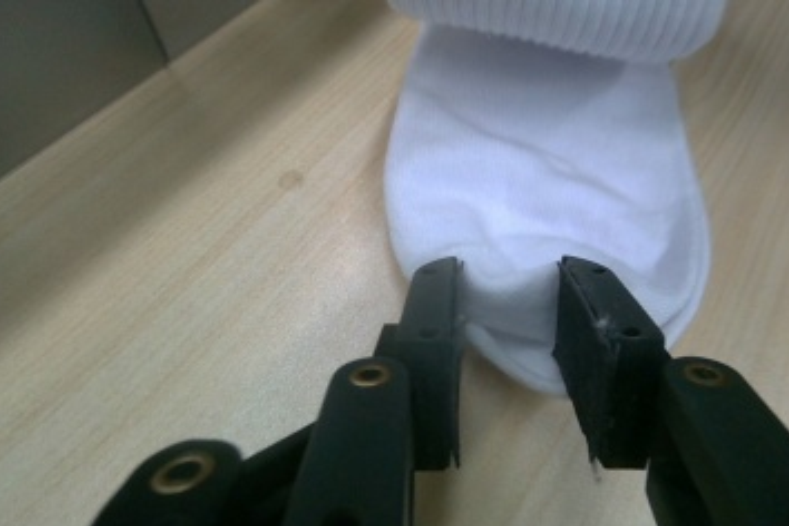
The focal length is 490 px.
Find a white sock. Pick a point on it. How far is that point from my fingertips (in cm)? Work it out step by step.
Where the fingertips would meet: pixel (505, 299), depth ≈ 11.4 cm
White sock: pixel (540, 168), depth ≈ 12.1 cm
Forward = object depth - fingertip depth = 12.1 - 11.4 = 0.7 cm
Right of the fingertips ≈ 1.0 cm
Down from the fingertips ≈ -3.2 cm
Straight-line distance = √(forward² + right² + down²) = √(0.7² + 1.0² + (-3.2)²) = 3.4 cm
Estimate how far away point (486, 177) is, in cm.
11.7
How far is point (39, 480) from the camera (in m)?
0.092
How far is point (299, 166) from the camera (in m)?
0.130
